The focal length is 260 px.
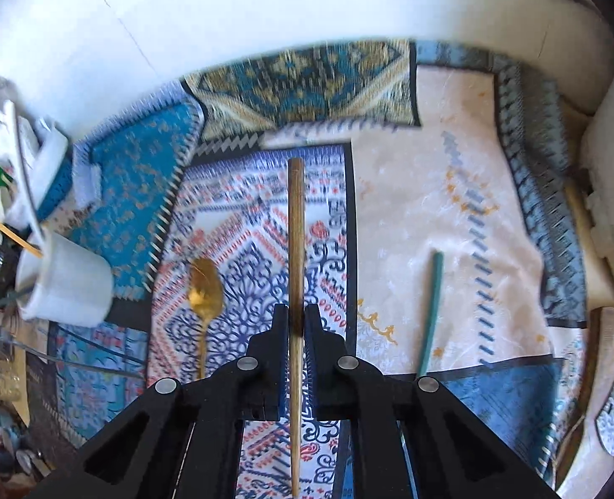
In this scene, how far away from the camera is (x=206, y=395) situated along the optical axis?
0.205 feet

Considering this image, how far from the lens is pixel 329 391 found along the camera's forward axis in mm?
67

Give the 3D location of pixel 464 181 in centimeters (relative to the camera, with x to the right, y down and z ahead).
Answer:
(13.3, -5.6, 18.4)

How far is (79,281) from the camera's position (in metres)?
0.17

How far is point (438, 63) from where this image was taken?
0.18 metres

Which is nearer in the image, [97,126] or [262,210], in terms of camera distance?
[262,210]

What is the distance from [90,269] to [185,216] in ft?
0.38

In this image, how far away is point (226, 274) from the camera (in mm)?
199

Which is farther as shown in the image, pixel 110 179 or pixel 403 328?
pixel 110 179

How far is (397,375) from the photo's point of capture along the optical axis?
15.3cm

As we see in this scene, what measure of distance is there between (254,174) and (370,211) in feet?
0.36

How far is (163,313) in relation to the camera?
0.20 m

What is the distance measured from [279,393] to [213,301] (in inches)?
5.07

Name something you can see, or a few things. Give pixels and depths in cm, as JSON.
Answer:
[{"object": "long wooden chopstick", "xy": [297, 232], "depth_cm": 12.6}, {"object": "green chopstick", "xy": [431, 307], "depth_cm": 16.2}]

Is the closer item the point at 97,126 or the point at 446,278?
the point at 446,278

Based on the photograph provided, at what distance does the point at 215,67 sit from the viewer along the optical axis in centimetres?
21.3

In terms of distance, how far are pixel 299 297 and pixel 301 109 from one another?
0.21 meters

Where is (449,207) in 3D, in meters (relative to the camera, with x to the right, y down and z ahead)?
(0.114, -0.033, 0.182)
